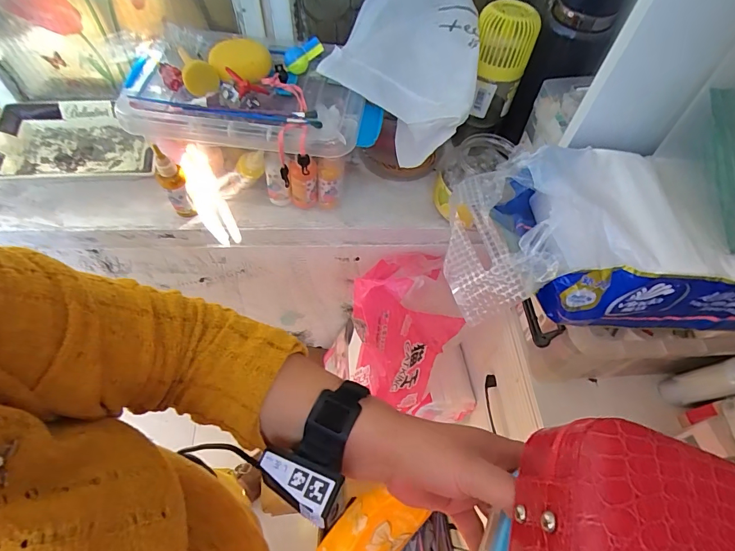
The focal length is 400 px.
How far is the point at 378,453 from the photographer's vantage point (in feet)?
0.99

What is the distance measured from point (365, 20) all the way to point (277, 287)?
0.50 m

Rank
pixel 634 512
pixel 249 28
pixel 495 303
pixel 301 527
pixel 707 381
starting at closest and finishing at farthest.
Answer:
pixel 634 512 → pixel 495 303 → pixel 707 381 → pixel 249 28 → pixel 301 527

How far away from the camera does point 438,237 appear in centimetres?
59.5

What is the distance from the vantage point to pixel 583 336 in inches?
15.30

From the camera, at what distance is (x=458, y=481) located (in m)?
0.27

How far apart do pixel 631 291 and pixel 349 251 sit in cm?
38.0

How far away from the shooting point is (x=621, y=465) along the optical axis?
19.5 centimetres

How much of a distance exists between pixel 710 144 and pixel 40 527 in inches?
21.52

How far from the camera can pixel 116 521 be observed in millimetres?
218

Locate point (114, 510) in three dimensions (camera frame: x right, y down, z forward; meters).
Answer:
(-0.140, 0.130, 0.221)

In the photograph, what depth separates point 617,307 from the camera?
0.34 m

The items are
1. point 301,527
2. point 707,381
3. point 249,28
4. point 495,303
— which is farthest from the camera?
point 301,527

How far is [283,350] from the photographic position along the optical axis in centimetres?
33.7

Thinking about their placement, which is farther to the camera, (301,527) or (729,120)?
(301,527)

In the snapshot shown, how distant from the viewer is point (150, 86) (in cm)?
53.4

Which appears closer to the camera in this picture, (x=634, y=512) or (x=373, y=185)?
(x=634, y=512)

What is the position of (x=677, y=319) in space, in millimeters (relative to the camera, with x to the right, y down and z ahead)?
(290, 41, 372)

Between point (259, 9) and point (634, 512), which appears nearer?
point (634, 512)

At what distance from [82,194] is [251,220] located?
266 mm

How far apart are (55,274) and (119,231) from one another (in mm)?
358

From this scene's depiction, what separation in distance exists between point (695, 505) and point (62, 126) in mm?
879

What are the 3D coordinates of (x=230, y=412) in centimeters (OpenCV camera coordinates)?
(-11.0, 11.0, 32.0)
